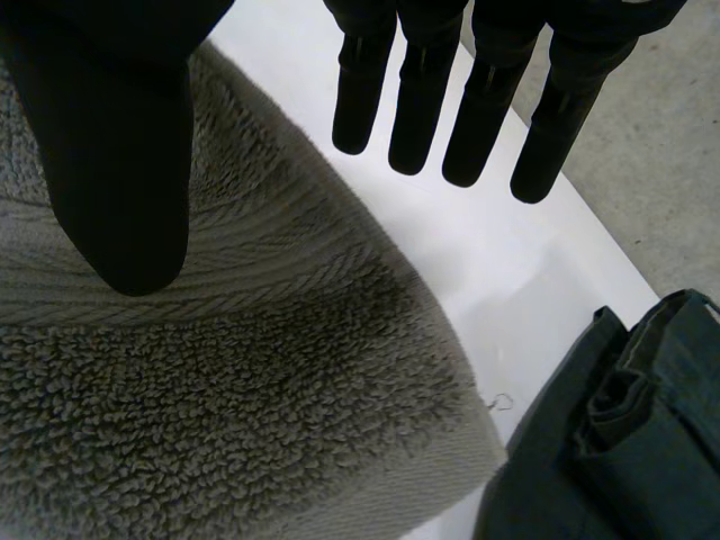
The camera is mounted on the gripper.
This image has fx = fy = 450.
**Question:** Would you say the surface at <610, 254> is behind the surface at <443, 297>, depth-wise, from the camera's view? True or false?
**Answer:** true

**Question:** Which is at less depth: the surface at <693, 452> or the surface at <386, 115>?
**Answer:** surface at <693, 452>

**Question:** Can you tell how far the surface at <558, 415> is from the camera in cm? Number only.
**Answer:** 20.7

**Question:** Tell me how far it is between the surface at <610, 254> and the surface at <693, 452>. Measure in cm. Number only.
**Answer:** 35.1

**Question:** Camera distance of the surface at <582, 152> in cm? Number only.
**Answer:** 51.2

